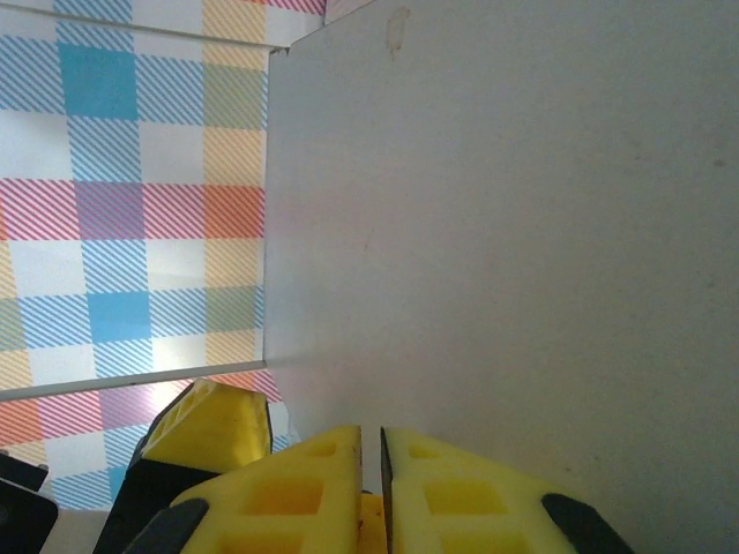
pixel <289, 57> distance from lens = 22 cm
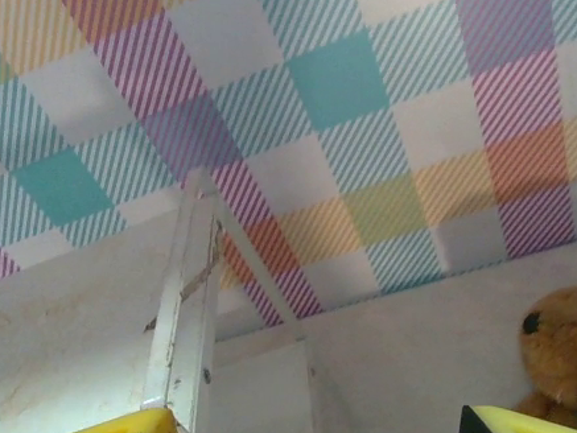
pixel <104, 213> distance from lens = 65 cm
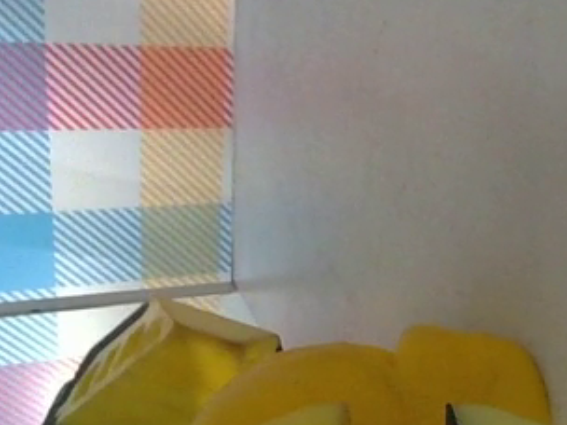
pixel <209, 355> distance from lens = 16 cm
